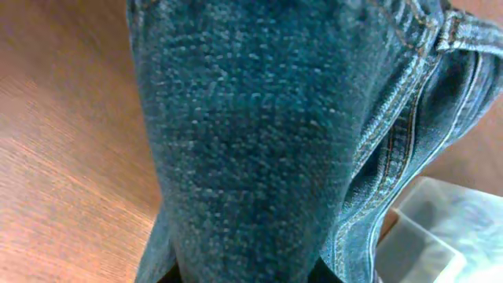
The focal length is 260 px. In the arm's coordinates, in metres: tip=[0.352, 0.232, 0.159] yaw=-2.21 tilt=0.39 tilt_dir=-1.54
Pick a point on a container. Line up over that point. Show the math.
Container: pixel (440, 228)
Going straight down, the gripper lands at: (199, 140)
Offset right in the picture ≈ 0.293 m
Offset up in the picture ≈ -0.121 m
Picture right, in the arm's axes = (cos(yaw), sin(yaw)) = (cos(-2.21), sin(-2.21)) = (-0.597, -0.803)
Picture up, in the arm's axes = (-sin(yaw), cos(yaw)) = (0.803, -0.597)
Move = offset right × picture right + offset up × picture up = 0.293 × (-0.597, -0.803) + (-0.121) × (0.803, -0.597) = (-0.272, -0.163) m
New position = tip + move = (0.352, 0.232) + (-0.272, -0.163) = (0.080, 0.069) m
Length of the move = √((-0.272)² + (-0.163)²) = 0.317 m
Lined up before the move (within 0.02 m)? 0.317 ≥ 0.02, so no
